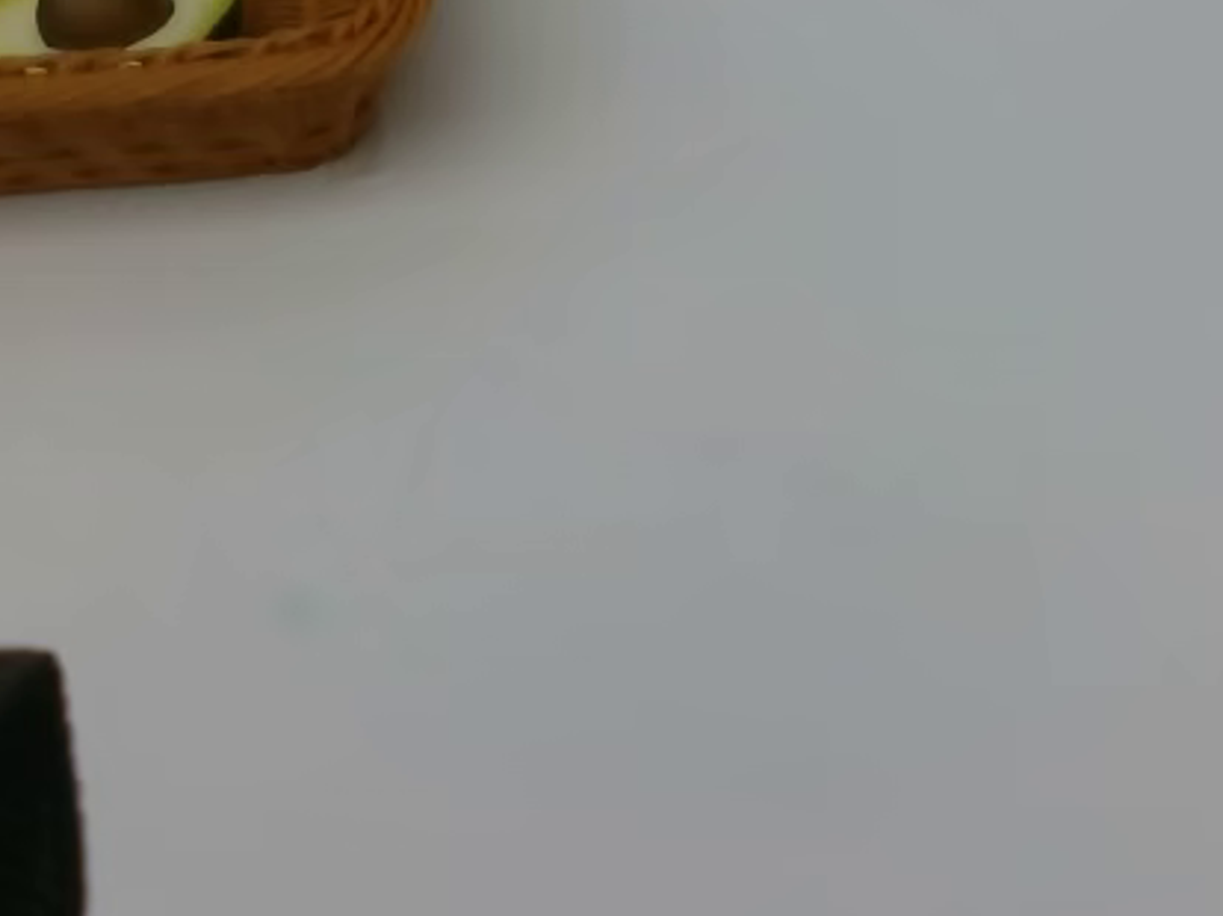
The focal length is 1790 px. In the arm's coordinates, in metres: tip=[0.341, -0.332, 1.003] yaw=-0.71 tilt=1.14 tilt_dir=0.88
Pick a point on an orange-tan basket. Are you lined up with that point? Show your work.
Orange-tan basket: pixel (51, 96)
Where the gripper would land, going straight down: below the picture
Offset right in the picture ≈ -0.164 m
Offset up in the picture ≈ 0.314 m
Picture right, in the arm's axes = (cos(yaw), sin(yaw)) = (cos(-0.71), sin(-0.71)) = (0.758, -0.652)
Picture up, in the arm's axes = (-sin(yaw), cos(yaw)) = (0.652, 0.758)
Move = offset right * picture right + offset up * picture up = -0.164 * (0.758, -0.652) + 0.314 * (0.652, 0.758) = (0.080, 0.345) m
Target = tip + move = (0.341, -0.332) + (0.080, 0.345) = (0.421, 0.013) m
Length of the move = sqrt(0.080^2 + 0.345^2) = 0.354 m
Lined up (within 0.02 m)? 0.354 >= 0.02, so no
